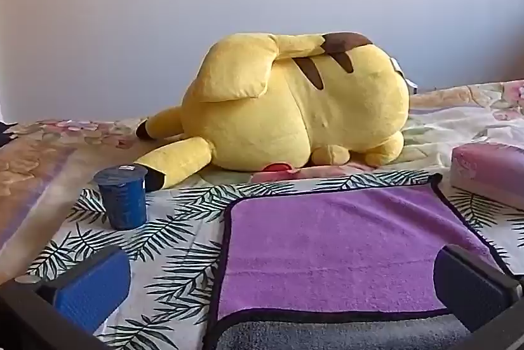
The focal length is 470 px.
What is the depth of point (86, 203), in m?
0.592
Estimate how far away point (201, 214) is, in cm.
57.0
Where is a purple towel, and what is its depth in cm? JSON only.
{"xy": [332, 252], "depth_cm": 47.1}
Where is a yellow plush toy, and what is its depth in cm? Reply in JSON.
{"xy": [287, 106], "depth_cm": 73.2}
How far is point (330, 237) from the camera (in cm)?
50.1
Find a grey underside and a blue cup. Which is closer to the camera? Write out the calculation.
Grey underside: pixel (332, 342), depth ≈ 31.9 cm
Blue cup: pixel (122, 199), depth ≈ 52.5 cm
Compare the depths: 31.9 < 52.5
Closer: grey underside
